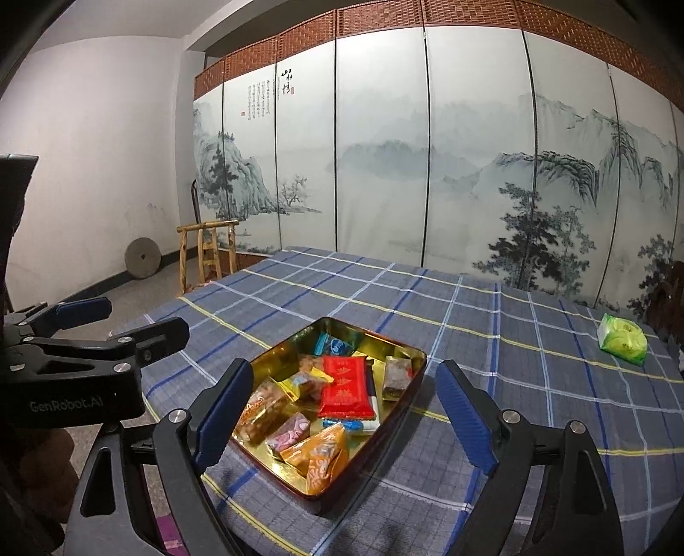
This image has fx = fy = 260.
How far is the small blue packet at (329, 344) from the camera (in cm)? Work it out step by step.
True span: about 5.1 cm
Endpoints: (316, 344), (350, 344)
Span in pixels = 350 - 316 = 34 px
Distance from the camera = focal length * true span / span in pixels = 260 * 5.1 / 34 = 39.0 cm
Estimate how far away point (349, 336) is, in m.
0.403
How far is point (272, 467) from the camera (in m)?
0.224
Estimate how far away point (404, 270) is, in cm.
74.1
